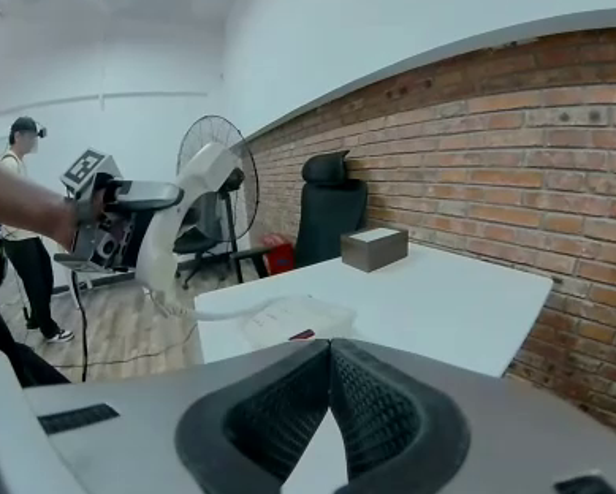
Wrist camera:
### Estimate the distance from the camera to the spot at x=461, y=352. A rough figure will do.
The camera sees the spot at x=461, y=352 at a depth of 1 ft.

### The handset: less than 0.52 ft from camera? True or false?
False

